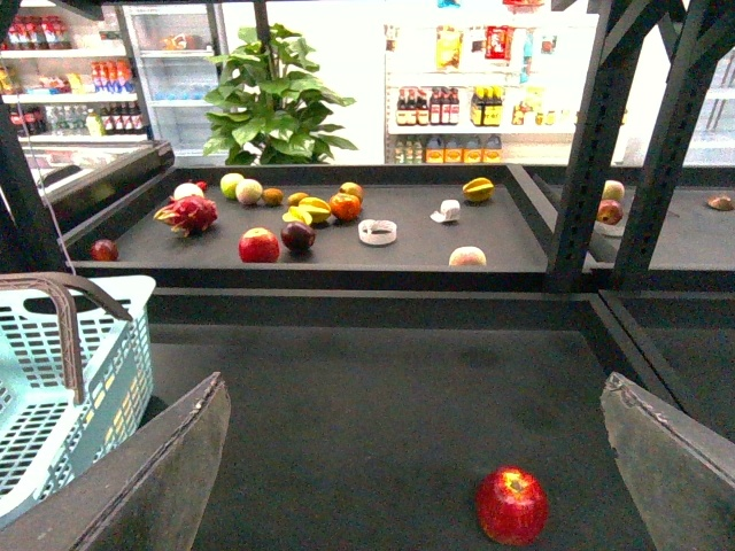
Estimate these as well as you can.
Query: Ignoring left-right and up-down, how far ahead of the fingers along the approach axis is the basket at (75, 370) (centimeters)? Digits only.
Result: 25.6
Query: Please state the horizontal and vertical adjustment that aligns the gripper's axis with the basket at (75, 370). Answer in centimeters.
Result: 28.9 to the left, 22.1 down
